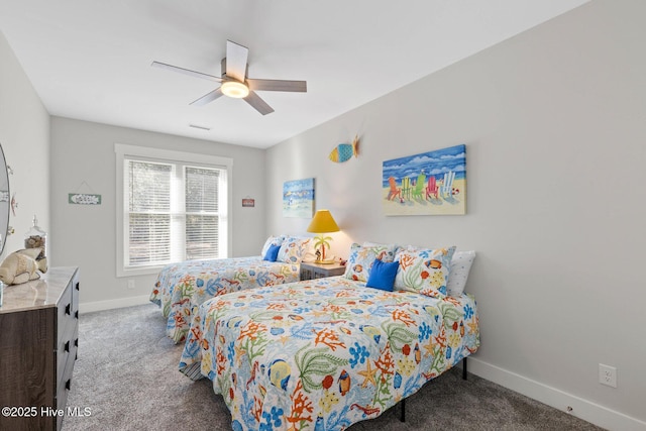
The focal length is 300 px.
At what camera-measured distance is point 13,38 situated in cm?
221

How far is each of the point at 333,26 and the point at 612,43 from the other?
5.66 ft

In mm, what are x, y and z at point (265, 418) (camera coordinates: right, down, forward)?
(-253, 901, 1315)

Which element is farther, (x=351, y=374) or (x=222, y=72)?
(x=222, y=72)

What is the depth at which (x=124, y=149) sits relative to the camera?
13.9 ft

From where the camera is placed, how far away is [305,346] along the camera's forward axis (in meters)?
1.42

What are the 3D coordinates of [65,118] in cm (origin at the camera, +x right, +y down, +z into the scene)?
(-339, -127, 389)

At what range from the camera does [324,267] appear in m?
3.41

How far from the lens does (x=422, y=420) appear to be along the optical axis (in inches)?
73.5

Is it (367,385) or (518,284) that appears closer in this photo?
(367,385)

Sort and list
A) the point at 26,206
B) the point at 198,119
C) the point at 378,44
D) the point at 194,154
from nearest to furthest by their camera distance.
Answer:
the point at 378,44 < the point at 26,206 < the point at 198,119 < the point at 194,154

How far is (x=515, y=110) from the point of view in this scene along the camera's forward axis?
7.30ft

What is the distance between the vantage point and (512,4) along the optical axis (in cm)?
188

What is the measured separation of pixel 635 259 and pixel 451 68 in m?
1.91

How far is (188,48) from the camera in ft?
7.64

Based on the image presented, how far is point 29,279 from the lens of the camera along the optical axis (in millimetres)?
1953

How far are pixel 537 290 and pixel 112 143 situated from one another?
5193 mm

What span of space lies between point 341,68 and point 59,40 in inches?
86.4

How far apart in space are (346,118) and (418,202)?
5.12 feet

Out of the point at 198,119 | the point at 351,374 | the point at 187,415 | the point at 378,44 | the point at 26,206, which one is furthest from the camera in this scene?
the point at 198,119

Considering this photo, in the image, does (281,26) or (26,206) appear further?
(26,206)

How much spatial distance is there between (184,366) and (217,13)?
2512 millimetres

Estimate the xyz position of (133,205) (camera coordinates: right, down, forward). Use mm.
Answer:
(-2808, -150, 4395)
